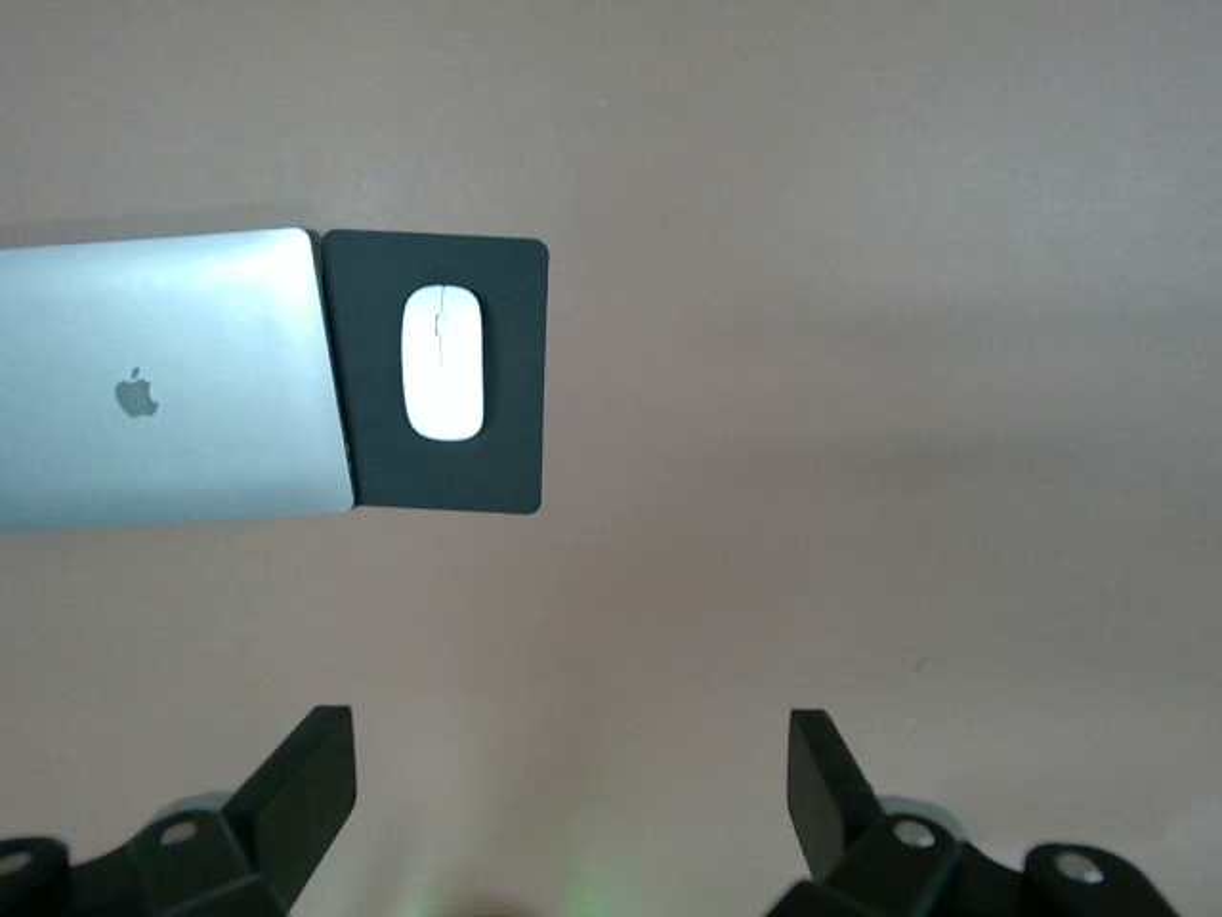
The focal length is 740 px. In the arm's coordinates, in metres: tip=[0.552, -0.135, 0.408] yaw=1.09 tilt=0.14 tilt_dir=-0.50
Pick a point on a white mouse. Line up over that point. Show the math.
White mouse: pixel (442, 360)
Going straight down, the gripper lands at: (604, 425)
Error right in the image ≈ -0.117 m
Error up in the image ≈ 0.054 m
Image right, in the arm's axes = (cos(yaw), sin(yaw)) = (cos(1.09), sin(1.09)) = (0.462, 0.887)
Image up, in the arm's axes = (-sin(yaw), cos(yaw)) = (-0.887, 0.462)
Move = error right · image right + error up · image up = -0.117 · (0.462, 0.887) + 0.054 · (-0.887, 0.462) = (-0.102, -0.079) m
Target = tip + move = (0.552, -0.135) + (-0.102, -0.079) = (0.450, -0.214) m
Distance to move = √((-0.102)² + (-0.079)²) = 0.129 m
Lined up already (within 0.02 m)? 0.129 ≥ 0.02, so no
